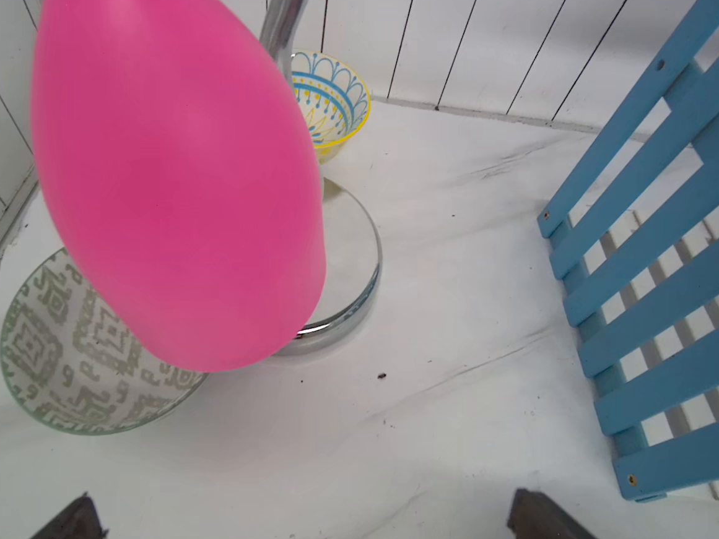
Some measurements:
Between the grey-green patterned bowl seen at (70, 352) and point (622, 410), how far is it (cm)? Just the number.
33.3

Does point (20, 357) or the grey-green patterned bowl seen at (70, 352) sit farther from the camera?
grey-green patterned bowl seen at (70, 352)

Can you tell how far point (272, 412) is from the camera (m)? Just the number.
0.248

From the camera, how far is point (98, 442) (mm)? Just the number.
217

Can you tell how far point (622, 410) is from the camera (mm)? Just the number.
280

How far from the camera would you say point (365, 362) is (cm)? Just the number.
27.8

